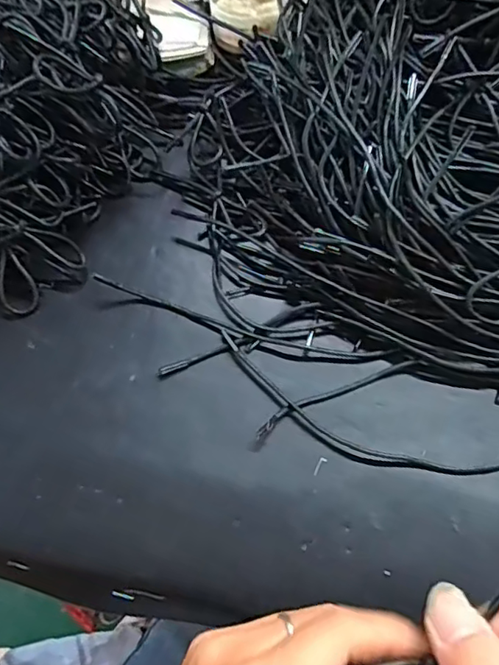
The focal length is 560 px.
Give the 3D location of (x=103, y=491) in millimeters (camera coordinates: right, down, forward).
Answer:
(-71, 78, 277)

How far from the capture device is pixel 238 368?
0.981ft

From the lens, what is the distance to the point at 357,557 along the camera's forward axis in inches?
10.38

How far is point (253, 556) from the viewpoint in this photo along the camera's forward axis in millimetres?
264

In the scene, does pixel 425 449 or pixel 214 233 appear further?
pixel 214 233

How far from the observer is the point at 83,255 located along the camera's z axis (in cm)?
31.6

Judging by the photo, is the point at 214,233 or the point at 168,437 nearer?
the point at 168,437

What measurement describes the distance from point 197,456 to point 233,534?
0.041 m

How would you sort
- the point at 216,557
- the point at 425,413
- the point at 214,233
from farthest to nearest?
the point at 214,233 → the point at 425,413 → the point at 216,557

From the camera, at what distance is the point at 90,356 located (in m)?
0.302

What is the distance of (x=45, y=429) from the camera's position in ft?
0.936

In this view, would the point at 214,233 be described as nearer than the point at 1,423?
No

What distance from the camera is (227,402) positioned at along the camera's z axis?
29.1cm

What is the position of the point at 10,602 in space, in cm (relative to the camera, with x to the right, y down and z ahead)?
(-39.7, 44.9, 94.5)

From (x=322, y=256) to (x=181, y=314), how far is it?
0.084 meters

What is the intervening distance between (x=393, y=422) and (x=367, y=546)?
0.063 meters

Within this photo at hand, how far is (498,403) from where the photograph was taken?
0.291 meters

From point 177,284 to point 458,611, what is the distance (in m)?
0.211

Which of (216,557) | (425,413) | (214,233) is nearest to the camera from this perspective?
(216,557)

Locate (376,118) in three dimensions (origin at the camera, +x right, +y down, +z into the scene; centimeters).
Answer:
(6.8, -11.5, 30.0)

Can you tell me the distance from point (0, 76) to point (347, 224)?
0.195 meters

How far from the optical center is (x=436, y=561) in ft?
0.857

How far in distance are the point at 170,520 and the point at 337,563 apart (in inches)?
3.24
